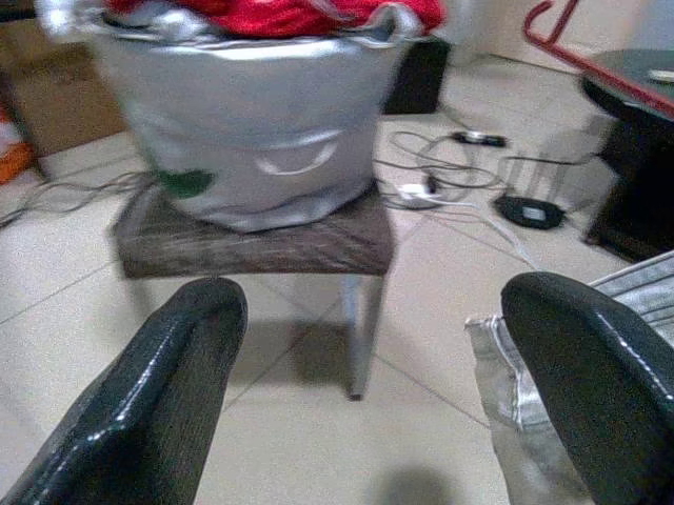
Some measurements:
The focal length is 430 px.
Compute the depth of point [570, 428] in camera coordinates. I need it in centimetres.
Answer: around 8.0 centimetres
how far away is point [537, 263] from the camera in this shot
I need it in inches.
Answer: around 49.2 inches
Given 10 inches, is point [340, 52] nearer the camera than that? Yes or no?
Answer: no
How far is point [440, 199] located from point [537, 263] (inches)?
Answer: around 14.4 inches
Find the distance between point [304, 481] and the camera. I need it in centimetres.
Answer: around 77.6 centimetres
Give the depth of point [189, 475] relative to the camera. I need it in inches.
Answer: around 2.9 inches
